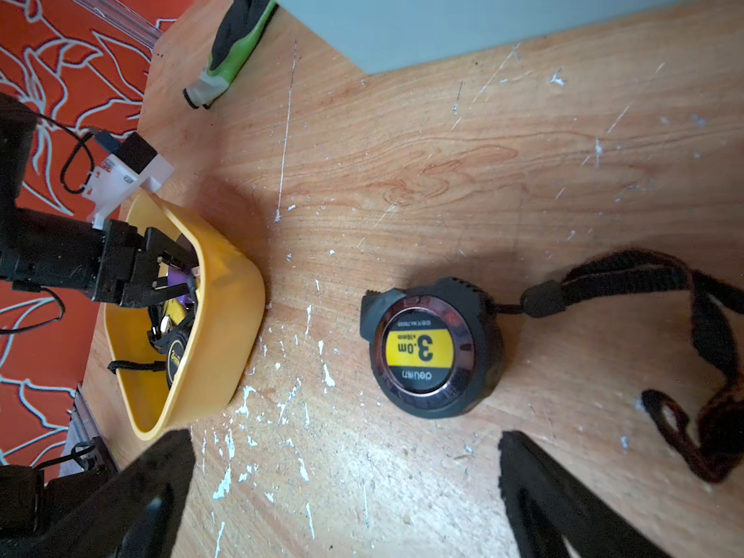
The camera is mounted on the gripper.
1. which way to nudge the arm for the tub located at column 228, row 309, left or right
left
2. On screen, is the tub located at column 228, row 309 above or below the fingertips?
above
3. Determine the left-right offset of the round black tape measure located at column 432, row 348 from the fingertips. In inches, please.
right 1.4 in
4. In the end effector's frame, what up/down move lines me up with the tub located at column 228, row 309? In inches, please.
down 1.7 in
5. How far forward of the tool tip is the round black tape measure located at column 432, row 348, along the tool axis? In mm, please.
47 mm
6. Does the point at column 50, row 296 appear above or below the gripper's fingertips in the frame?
above
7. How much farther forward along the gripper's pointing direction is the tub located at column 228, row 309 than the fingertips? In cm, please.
14.1 cm
